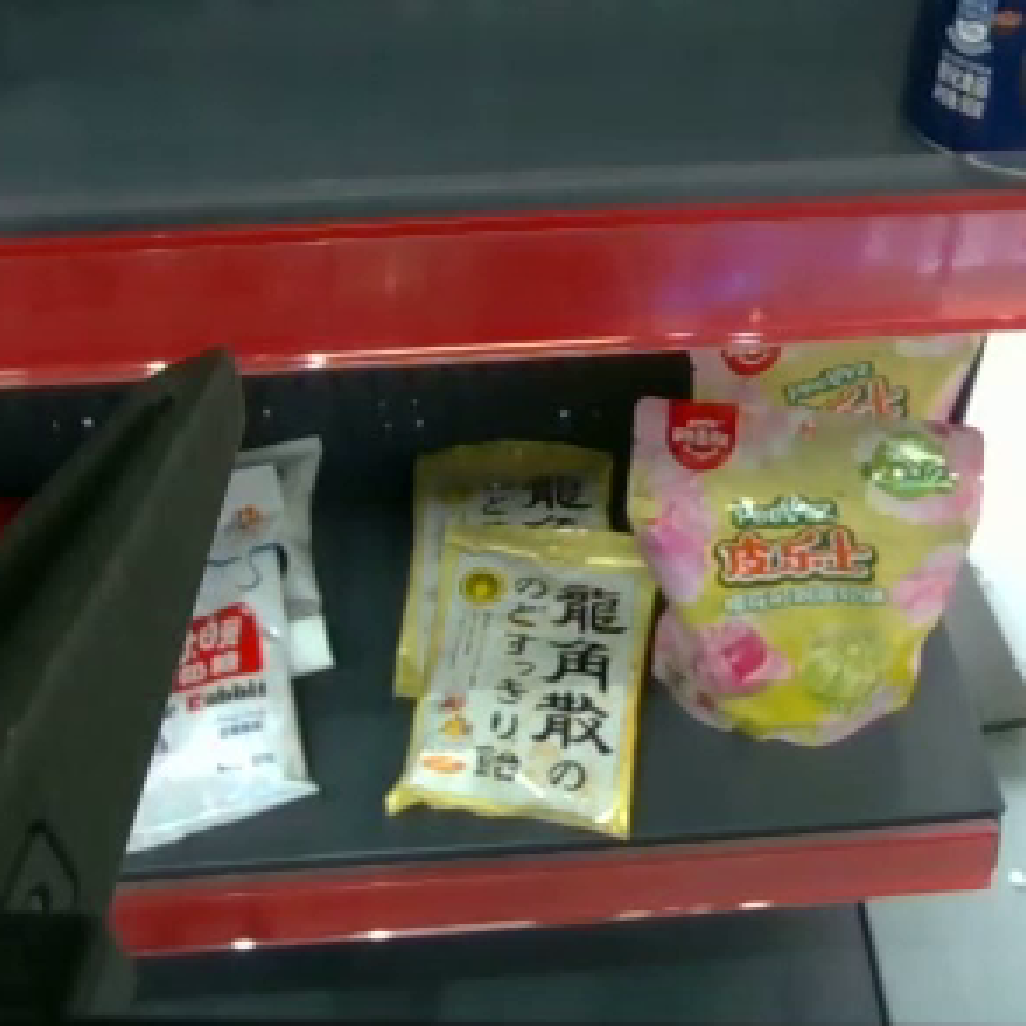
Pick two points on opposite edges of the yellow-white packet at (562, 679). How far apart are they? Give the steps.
True size ≈ 12.4 cm
Edges: (433, 666), (638, 688)
Size in the image = √((638 - 433)² + (688 - 666)²) = 206 px
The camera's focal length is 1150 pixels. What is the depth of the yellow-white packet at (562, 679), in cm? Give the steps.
Distance = focal length × true size / size in the image = 1150 × 12.4 / 206 = 69.2 cm
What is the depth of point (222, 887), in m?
0.620
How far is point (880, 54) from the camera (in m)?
0.368
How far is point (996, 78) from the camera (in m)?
0.308
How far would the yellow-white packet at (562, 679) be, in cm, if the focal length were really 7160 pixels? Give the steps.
Distance = focal length × true size / size in the image = 7160 × 12.4 / 206 = 431.0 cm
